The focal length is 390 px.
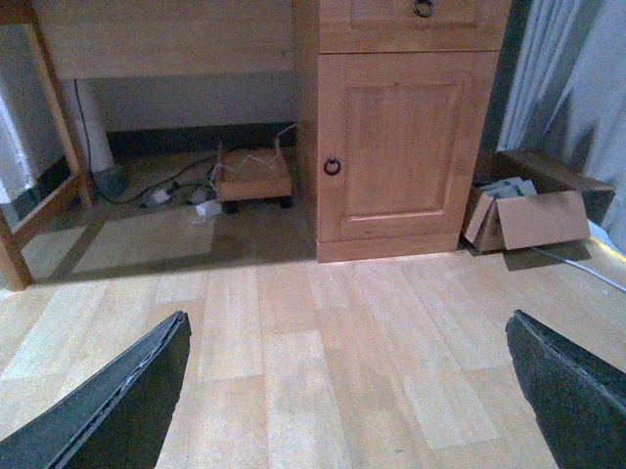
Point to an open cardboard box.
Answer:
[532,214]

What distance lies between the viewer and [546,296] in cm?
93.9

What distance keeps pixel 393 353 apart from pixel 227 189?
2.627ft

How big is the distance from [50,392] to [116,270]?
0.402 meters

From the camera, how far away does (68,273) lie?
1.061m

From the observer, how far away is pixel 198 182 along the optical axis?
61.28 inches

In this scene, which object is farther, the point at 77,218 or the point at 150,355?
the point at 77,218

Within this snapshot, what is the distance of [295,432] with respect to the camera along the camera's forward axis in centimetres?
65.7

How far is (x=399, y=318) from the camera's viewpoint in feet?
2.917

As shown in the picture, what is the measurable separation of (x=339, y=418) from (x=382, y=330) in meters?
0.238

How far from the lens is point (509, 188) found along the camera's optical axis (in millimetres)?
1078

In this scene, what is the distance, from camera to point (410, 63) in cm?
84.9

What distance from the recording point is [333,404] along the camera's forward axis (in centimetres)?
70.5

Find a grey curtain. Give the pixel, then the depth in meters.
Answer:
[577,89], 1.080 meters

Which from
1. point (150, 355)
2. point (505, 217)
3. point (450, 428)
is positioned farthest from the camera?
point (505, 217)

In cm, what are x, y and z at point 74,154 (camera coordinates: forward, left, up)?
(133.9, 82.7, 29.3)

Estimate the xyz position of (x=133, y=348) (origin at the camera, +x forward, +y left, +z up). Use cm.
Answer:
(8.4, 3.9, -2.4)

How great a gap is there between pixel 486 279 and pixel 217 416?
719mm
